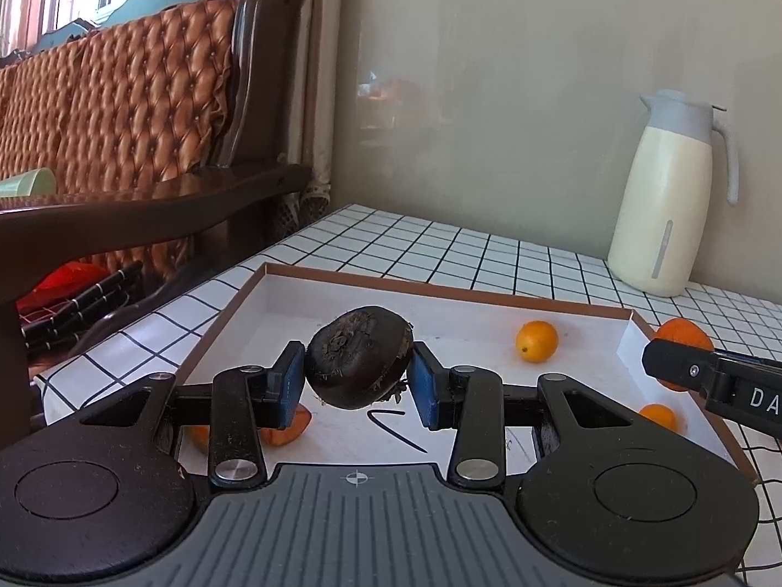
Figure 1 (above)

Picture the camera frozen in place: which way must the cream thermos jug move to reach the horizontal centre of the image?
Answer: Left.
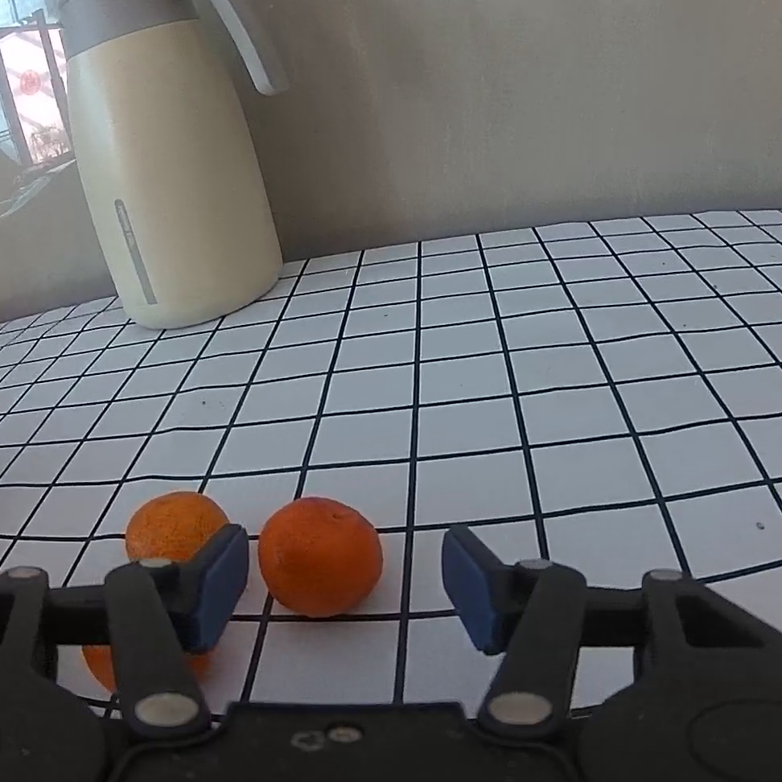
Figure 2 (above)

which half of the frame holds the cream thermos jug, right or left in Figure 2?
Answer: Left.
